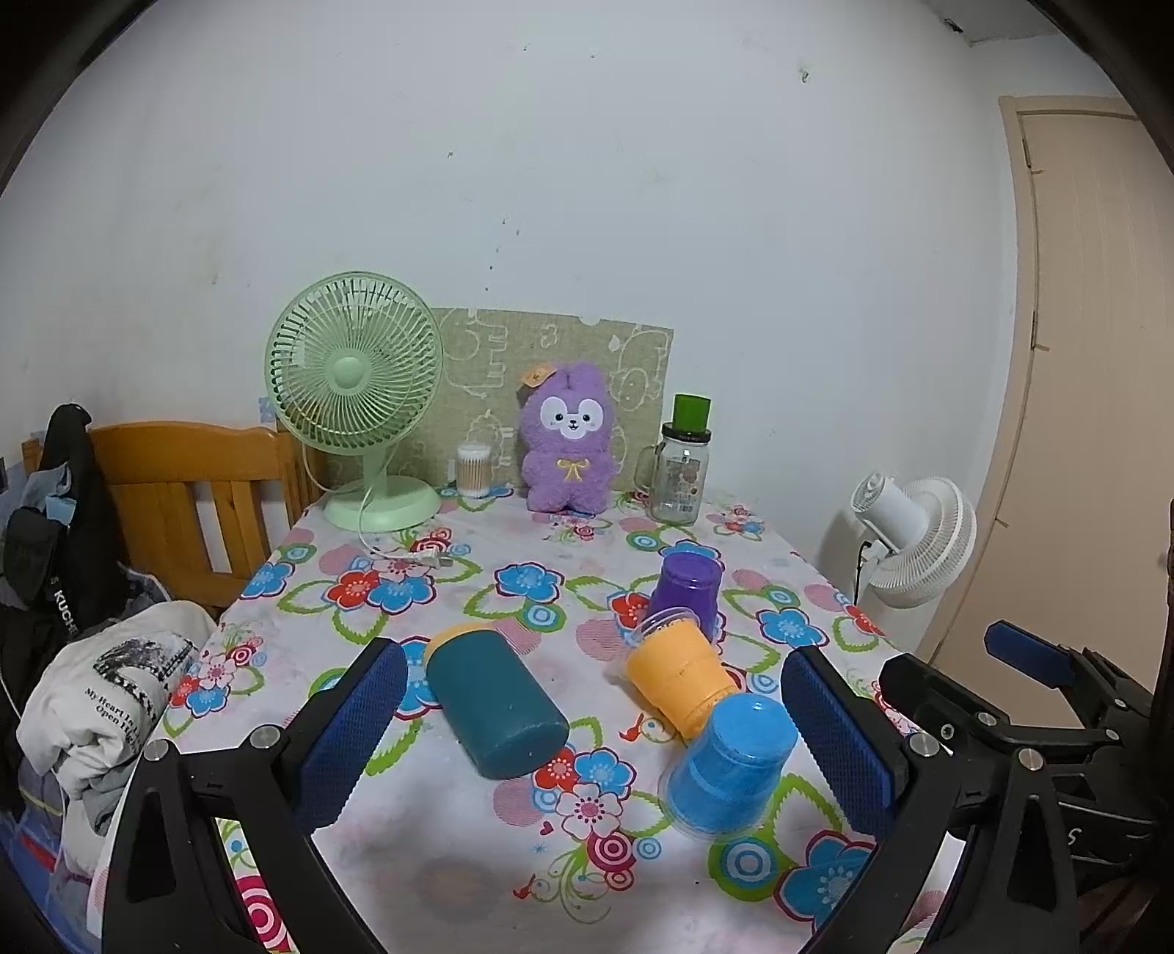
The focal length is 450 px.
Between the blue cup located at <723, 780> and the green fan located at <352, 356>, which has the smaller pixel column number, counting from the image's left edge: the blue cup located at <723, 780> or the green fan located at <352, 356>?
the green fan
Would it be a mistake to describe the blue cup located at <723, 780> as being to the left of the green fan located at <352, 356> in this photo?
yes
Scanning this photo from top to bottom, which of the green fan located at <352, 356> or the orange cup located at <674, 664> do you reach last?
the orange cup
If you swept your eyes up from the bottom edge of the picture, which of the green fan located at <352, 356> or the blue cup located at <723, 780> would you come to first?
the blue cup
